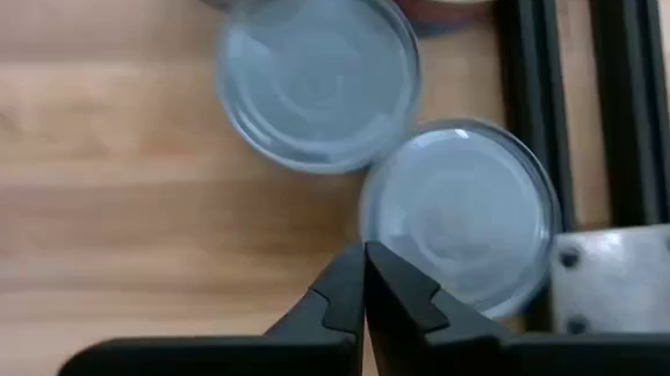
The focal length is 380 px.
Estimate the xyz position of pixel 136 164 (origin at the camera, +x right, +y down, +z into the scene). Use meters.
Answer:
(-0.096, -0.011, 0.180)

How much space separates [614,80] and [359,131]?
0.145 meters

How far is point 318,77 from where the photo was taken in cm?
15.9

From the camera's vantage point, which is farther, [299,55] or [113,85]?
[113,85]

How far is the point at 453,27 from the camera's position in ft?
0.641

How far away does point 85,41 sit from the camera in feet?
0.594

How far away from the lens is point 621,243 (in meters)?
0.181

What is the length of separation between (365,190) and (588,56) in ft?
0.492

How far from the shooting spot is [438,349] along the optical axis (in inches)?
2.08

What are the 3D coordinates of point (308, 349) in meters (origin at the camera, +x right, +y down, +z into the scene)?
(-0.003, 0.015, 0.035)

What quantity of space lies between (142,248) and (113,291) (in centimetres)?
2.4

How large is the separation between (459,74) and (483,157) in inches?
2.26

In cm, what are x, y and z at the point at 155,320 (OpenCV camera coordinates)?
(-8.5, 6.3, 17.5)

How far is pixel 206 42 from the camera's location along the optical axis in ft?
0.615

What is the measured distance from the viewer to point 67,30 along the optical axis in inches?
7.11

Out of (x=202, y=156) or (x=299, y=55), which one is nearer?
(x=299, y=55)

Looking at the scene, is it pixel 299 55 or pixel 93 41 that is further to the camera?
pixel 93 41

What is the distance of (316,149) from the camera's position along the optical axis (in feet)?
0.515

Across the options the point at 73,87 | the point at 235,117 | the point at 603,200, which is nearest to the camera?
the point at 235,117

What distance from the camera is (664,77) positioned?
194 mm

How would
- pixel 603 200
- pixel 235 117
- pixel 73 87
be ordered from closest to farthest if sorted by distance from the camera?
pixel 235 117, pixel 73 87, pixel 603 200

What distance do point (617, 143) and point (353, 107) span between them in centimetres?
14.5

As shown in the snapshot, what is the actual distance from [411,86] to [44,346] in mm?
203
